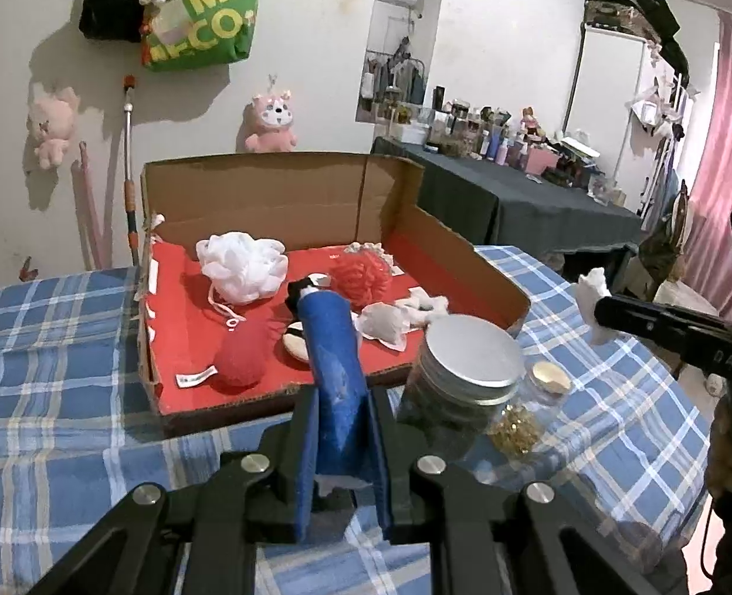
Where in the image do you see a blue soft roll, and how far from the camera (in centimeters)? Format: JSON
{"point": [331, 357], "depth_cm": 12.3}
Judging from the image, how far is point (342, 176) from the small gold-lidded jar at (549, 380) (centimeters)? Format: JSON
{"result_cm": 35.3}
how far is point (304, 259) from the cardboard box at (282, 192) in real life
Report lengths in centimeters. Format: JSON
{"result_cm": 9.5}
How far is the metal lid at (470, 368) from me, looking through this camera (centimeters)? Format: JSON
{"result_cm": 16.6}
